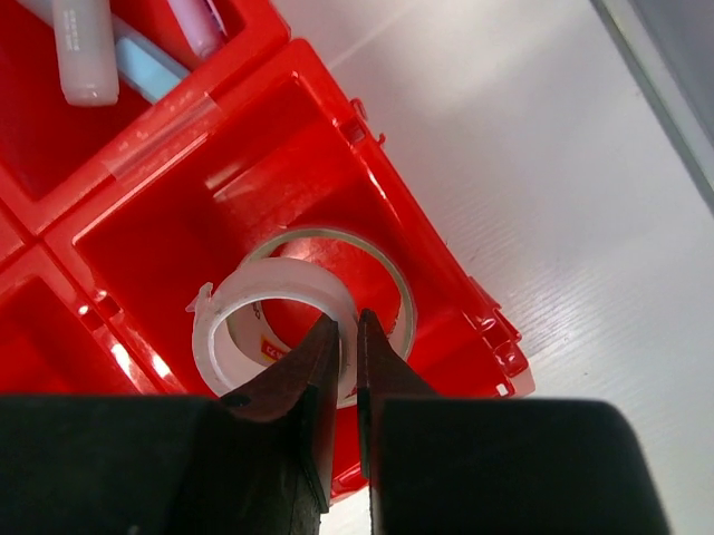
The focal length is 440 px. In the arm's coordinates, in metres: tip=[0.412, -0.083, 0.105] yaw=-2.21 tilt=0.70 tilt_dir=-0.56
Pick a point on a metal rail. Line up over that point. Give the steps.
Metal rail: at (669, 89)
Spot straight below the gripper: (349, 320)
Error right in the picture ≈ 0.149 m
Error up in the picture ≈ 0.093 m
Picture right, in the arm's axes = (cos(yaw), sin(yaw)) = (cos(-2.21), sin(-2.21)) = (-0.597, -0.803)
Picture up, in the arm's axes = (-sin(yaw), cos(yaw)) = (0.803, -0.597)
Move = error right · picture right + error up · picture up = 0.149 · (-0.597, -0.803) + 0.093 · (0.803, -0.597) = (-0.014, -0.175) m
Target = tip + move = (0.412, -0.083) + (-0.014, -0.175) = (0.398, -0.258) m
Distance to move = √((-0.014)² + (-0.175)²) = 0.176 m
Lined up to begin with (within 0.02 m)? 0.176 ≥ 0.02, so no
